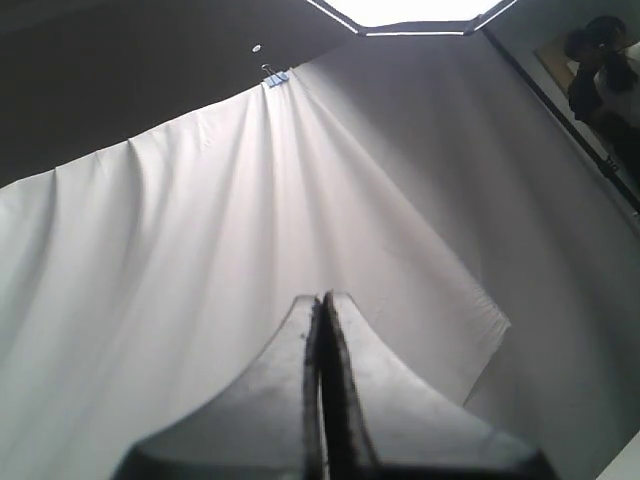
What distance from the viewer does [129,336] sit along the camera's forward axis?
31.23 inches

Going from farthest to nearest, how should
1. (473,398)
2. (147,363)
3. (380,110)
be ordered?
(380,110)
(473,398)
(147,363)

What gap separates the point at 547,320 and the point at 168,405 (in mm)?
717

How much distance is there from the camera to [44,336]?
770 mm

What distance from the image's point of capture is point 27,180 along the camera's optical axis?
0.854 m

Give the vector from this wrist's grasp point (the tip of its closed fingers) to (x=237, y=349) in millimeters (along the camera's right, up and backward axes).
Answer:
(-136, -188, -705)

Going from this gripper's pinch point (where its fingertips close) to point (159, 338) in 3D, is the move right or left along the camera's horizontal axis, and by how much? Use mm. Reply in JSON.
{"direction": "left", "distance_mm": 258}

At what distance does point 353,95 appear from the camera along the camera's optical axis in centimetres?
105.0

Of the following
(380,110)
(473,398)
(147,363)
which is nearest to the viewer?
(147,363)

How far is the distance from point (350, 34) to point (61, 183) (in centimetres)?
63.3

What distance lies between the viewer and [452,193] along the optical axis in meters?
1.037

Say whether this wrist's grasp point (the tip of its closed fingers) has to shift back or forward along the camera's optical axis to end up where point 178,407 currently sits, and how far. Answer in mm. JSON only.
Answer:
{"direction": "forward", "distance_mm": 658}

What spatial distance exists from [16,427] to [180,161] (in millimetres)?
485

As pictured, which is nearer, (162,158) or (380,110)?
(162,158)

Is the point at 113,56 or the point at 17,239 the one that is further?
the point at 113,56

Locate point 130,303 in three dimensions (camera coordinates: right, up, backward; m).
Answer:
(-0.306, -0.140, -0.809)

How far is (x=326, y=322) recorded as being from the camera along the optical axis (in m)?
0.101

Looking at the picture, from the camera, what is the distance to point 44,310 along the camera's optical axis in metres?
0.783

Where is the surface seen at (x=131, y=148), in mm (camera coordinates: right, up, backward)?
(-337, 125, -894)

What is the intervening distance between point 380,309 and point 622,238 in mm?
586

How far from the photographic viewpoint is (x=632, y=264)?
3.494 feet

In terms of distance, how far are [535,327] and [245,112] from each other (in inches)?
27.69

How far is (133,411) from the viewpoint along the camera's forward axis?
0.761 meters

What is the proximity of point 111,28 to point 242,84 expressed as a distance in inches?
11.42

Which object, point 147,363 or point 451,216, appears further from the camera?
point 451,216

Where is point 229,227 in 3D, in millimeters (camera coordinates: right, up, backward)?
(-159, -18, -885)

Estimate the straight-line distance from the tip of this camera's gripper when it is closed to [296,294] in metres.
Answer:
0.769
